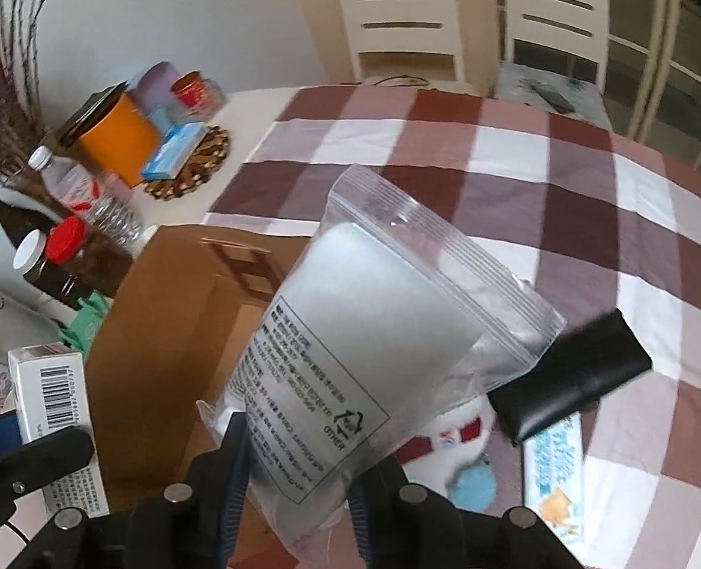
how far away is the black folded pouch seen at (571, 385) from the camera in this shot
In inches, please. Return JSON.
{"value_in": 10.6}
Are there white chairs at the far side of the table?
Yes, there are
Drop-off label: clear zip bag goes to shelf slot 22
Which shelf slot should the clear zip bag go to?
The clear zip bag should go to shelf slot 22.
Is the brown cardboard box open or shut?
Open
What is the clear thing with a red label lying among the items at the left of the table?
A plastic bottle
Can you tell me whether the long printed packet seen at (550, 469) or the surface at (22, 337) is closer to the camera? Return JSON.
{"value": "long printed packet seen at (550, 469)"}
